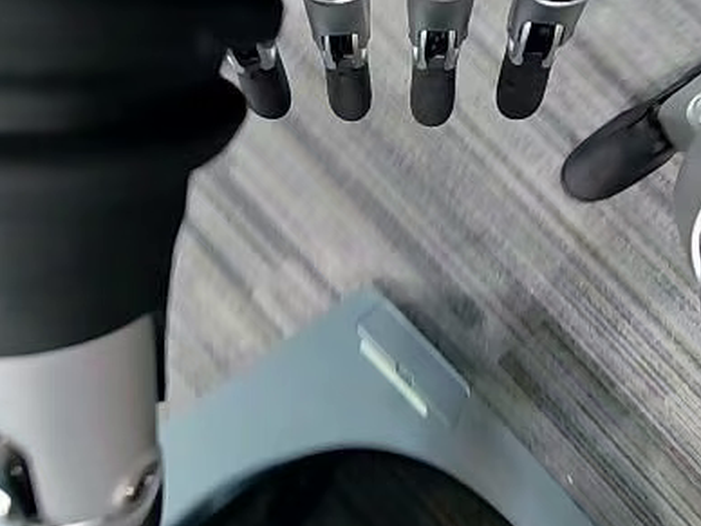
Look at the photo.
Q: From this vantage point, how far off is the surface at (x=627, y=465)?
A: 62.0 cm
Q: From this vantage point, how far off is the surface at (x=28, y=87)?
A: 4.7 cm
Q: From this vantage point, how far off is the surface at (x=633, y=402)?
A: 60.4 cm
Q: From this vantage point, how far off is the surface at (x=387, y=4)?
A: 61.3 cm
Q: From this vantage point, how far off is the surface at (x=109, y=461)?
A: 7.2 cm
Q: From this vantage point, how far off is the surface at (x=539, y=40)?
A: 14.2 cm
